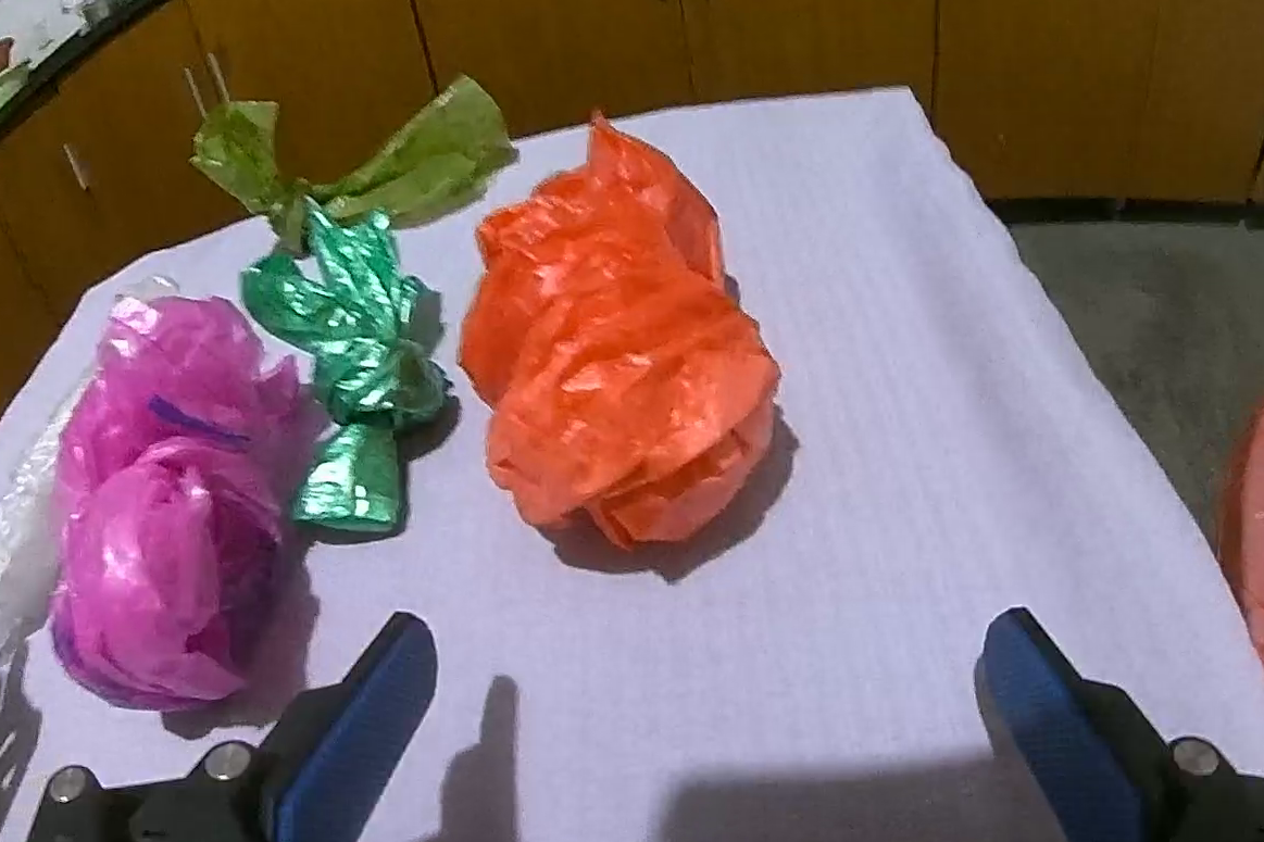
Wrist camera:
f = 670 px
1. Say someone nudges the dark green bag at <353, 367> straight away from the middle of the picture. Would it slide right or left?
left
2. Turning the camera which way, left or right, would succeed in moving the dark green bag at <353, 367> toward the centre of the frame?
left
